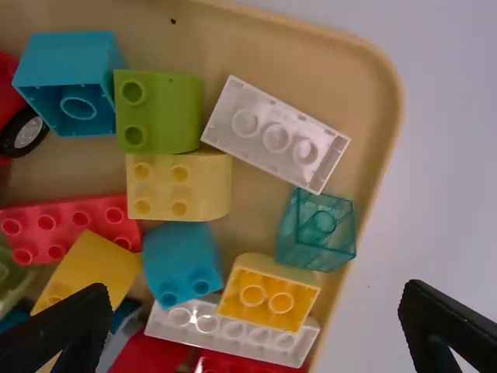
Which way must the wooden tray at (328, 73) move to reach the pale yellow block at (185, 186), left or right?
left

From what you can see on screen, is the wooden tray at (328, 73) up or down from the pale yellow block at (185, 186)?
up

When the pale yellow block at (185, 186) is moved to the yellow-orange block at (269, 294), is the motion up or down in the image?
down

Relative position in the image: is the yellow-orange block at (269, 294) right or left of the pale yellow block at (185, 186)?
right

